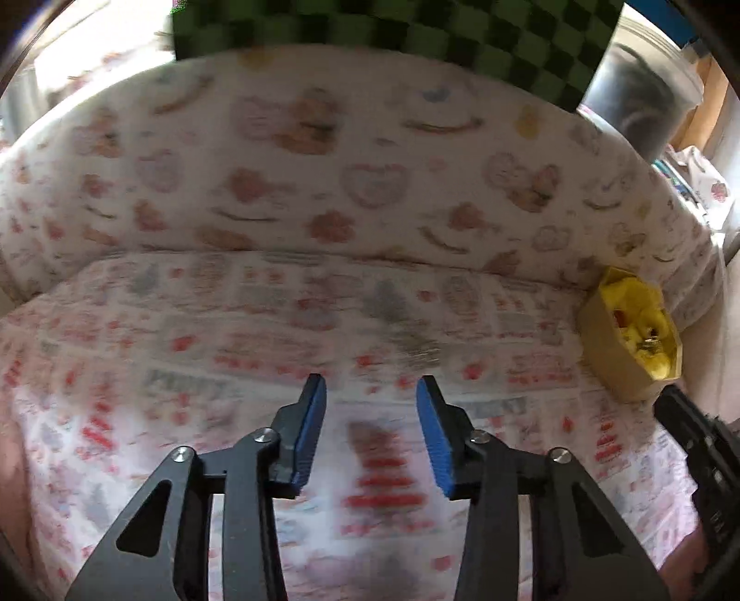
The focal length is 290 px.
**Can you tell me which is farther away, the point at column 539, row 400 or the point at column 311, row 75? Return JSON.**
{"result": "point at column 539, row 400"}

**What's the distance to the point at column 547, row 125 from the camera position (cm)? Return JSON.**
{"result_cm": 10.3}

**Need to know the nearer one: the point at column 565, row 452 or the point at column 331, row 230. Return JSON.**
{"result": "point at column 565, row 452"}

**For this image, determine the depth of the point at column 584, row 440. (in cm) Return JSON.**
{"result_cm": 14.2}

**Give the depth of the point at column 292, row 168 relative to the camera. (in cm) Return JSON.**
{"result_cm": 13.5}

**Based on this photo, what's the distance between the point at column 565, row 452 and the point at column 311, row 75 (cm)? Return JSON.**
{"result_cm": 17.0}

